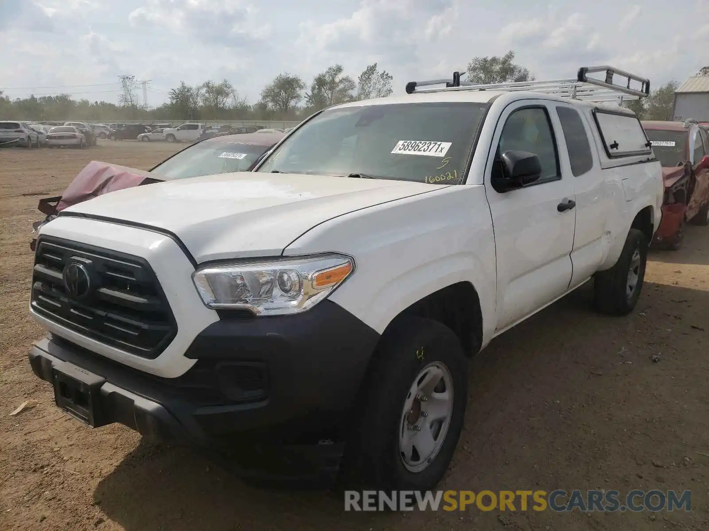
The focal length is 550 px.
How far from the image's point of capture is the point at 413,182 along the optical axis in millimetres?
2986

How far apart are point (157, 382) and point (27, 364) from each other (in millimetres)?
2449

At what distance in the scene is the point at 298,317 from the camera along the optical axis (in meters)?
1.97

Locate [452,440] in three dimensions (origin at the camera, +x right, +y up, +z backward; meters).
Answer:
(0.49, -0.89, -2.76)

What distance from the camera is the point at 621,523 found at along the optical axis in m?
2.52

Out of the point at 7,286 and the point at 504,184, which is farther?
the point at 7,286

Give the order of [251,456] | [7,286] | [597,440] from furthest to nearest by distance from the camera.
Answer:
[7,286]
[597,440]
[251,456]

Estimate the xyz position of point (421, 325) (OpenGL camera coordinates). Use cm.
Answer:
(30, -27, -244)

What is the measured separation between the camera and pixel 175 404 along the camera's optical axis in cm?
203

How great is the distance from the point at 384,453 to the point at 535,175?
5.69ft

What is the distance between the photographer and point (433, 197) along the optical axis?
264cm

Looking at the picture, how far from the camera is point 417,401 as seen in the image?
103 inches

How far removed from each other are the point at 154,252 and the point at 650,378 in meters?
3.56

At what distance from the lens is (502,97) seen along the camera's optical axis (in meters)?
3.38

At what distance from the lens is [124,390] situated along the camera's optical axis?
214cm

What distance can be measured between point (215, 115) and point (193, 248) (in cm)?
6935

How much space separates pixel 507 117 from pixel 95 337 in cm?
253

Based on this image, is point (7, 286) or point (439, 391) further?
point (7, 286)

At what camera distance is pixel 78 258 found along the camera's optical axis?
226 centimetres

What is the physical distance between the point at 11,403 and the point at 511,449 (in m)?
3.07

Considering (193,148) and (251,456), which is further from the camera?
(193,148)

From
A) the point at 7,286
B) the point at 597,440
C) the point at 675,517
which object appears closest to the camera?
the point at 675,517

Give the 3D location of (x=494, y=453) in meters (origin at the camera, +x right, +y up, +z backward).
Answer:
(0.77, -1.04, -3.02)
